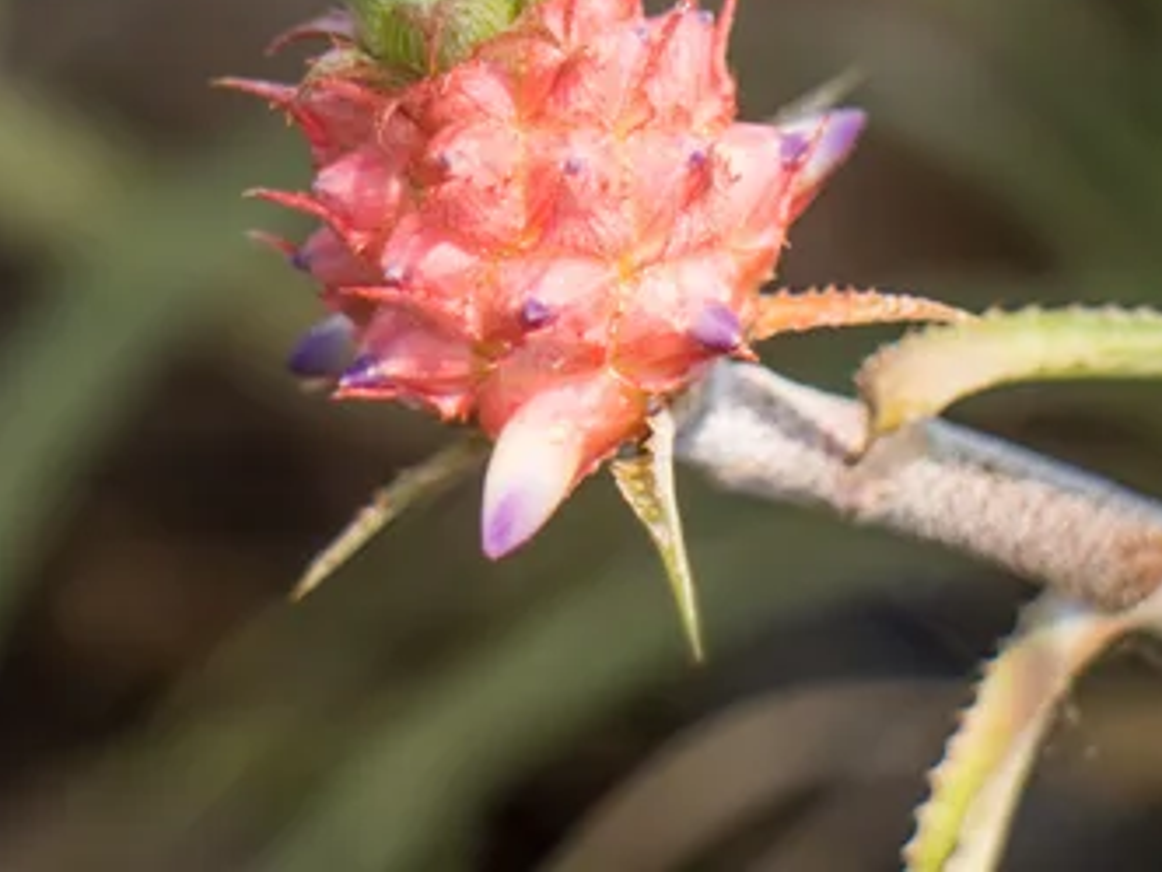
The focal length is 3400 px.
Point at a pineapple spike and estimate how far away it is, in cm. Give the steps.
Pixel: (663, 516)
Edge pixels: (652, 414), (698, 660)
Apparent size = √((698 − 652)² + (660 − 414)²) = 250 px
Real size ≈ 2.1 cm
Depth = focal length × real size ÷ apparent size = 3400 × 2.1 ÷ 250 = 28.6 cm
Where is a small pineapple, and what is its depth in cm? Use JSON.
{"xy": [526, 159], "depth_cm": 28.3}
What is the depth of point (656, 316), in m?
0.282
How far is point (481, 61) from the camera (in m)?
0.283
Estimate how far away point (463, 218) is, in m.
0.282
